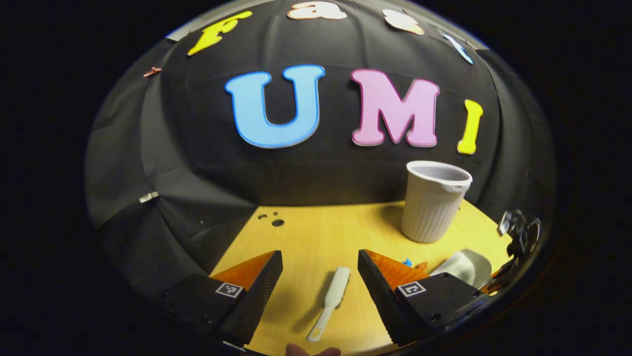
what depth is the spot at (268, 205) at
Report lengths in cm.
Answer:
66.5 cm
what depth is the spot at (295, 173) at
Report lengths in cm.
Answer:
57.6 cm
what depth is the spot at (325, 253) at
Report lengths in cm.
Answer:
41.0 cm
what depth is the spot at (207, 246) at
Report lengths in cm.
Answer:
47.6 cm
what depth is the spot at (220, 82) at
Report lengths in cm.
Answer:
39.2 cm
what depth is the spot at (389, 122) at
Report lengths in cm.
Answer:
46.2 cm
